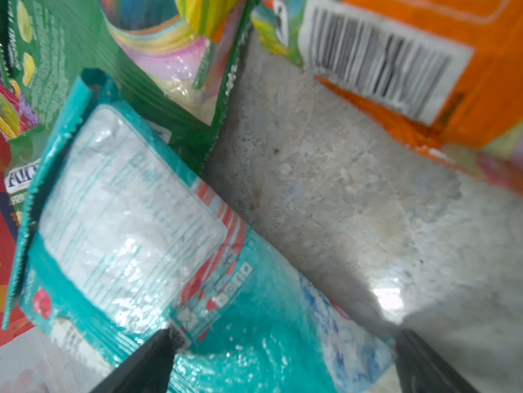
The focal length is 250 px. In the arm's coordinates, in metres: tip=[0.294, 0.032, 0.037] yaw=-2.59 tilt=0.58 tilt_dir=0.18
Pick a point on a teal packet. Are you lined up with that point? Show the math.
Teal packet: pixel (138, 256)
Spot straight below the gripper: (281, 344)
Error right in the image ≈ -0.043 m
Error up in the image ≈ 0.033 m
Image right, in the arm's axes = (cos(yaw), sin(yaw)) = (cos(-2.59), sin(-2.59)) = (-0.852, -0.524)
Image up, in the arm's axes = (-sin(yaw), cos(yaw)) = (0.524, -0.852)
Move = error right × image right + error up × image up = -0.043 × (-0.852, -0.524) + 0.033 × (0.524, -0.852) = (0.054, -0.006) m
New position = tip + move = (0.294, 0.032) + (0.054, -0.006) = (0.348, 0.026) m
Distance to move = √(0.054² + (-0.006)²) = 0.054 m
Lined up (within 0.02 m)? 0.054 ≥ 0.02, so no
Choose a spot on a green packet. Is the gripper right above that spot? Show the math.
Green packet: pixel (64, 36)
Spot straight below the gripper: (281, 344)
Error right in the image ≈ -0.107 m
Error up in the image ≈ 0.110 m
Image right, in the arm's axes = (cos(yaw), sin(yaw)) = (cos(-2.59), sin(-2.59)) = (-0.852, -0.524)
Image up, in the arm's axes = (-sin(yaw), cos(yaw)) = (0.524, -0.852)
Move = error right × image right + error up × image up = -0.107 × (-0.852, -0.524) + 0.110 × (0.524, -0.852) = (0.149, -0.038) m
New position = tip + move = (0.294, 0.032) + (0.149, -0.038) = (0.443, -0.006) m
Distance to move = √(0.149² + (-0.038)²) = 0.154 m
Lined up (within 0.02 m)? 0.154 ≥ 0.02, so no
